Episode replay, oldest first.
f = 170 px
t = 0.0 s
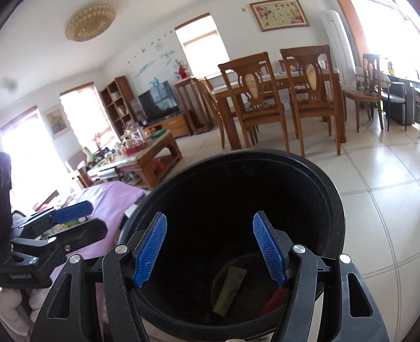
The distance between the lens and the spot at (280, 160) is 25.0 cm.
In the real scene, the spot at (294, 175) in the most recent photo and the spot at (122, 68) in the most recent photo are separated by 471.8 cm, point to point.
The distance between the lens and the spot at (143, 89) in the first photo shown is 352.8 cm.
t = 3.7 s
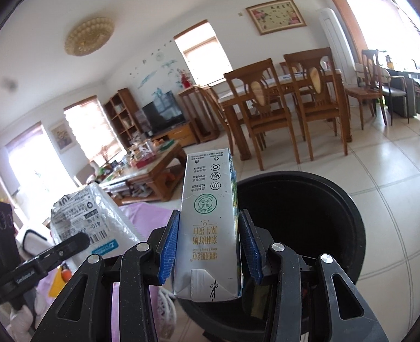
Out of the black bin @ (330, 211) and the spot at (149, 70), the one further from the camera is the spot at (149, 70).
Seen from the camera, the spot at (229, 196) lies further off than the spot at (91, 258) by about 5.7 cm.
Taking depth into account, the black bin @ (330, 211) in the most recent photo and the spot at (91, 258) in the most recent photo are 29.6 cm apart.
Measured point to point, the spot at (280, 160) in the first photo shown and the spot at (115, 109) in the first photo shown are 460.5 cm apart.
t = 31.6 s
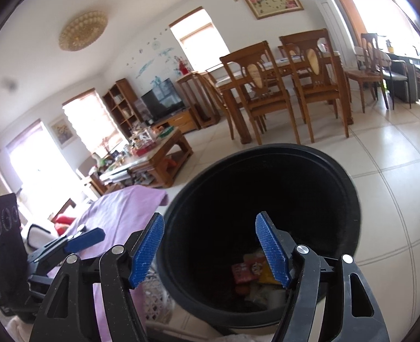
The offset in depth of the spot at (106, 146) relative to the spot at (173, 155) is 104.7 cm.
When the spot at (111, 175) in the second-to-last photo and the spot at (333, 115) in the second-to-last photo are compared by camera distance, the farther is the spot at (111, 175) in the second-to-last photo.
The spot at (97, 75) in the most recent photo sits 342.1 cm from the camera.
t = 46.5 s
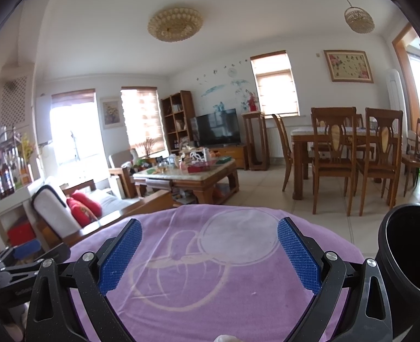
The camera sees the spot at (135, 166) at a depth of 297.6 cm.
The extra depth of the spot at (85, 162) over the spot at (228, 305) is 252.0 cm.
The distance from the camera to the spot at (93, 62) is 224.5 cm.
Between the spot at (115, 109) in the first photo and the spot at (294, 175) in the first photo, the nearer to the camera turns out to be the spot at (294, 175) in the first photo.
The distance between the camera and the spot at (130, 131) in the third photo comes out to 416.2 cm.
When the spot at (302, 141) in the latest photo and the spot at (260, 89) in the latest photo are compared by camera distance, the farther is the spot at (260, 89) in the latest photo.
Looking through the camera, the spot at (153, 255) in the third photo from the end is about 7.5 cm away.
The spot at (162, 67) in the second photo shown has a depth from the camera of 314.9 cm.
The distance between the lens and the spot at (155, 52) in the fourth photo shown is 280.4 cm.
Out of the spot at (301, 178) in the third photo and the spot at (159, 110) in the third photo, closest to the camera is the spot at (301, 178) in the third photo.
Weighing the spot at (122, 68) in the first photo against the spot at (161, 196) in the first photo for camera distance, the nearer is the spot at (161, 196) in the first photo.
